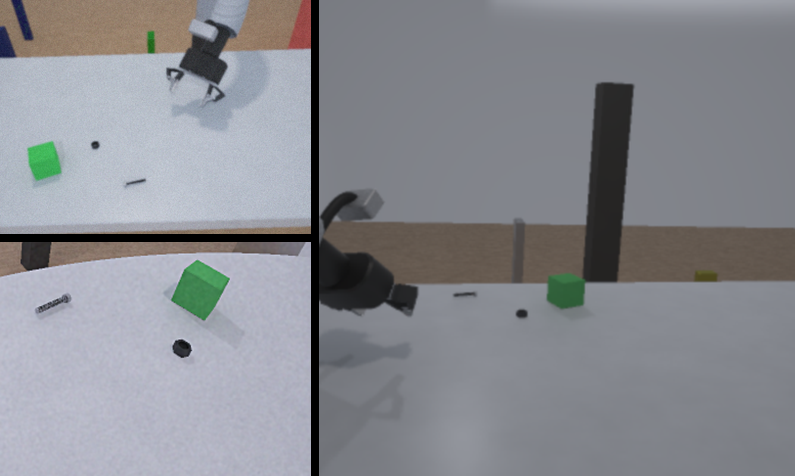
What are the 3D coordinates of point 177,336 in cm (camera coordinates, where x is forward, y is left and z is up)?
(32.2, -2.3, 2.3)

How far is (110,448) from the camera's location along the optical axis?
0.204 meters

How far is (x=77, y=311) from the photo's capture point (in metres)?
0.296

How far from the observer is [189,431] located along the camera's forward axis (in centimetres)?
24.0

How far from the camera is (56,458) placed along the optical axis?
0.604 ft

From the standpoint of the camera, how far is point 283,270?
66.9cm

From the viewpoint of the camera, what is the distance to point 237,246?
2.355 metres

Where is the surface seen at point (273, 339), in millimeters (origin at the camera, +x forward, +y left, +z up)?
(403, -160, 31)

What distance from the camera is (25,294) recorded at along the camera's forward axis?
0.291 metres

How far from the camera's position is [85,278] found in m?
0.345

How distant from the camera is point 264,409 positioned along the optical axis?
0.968 ft
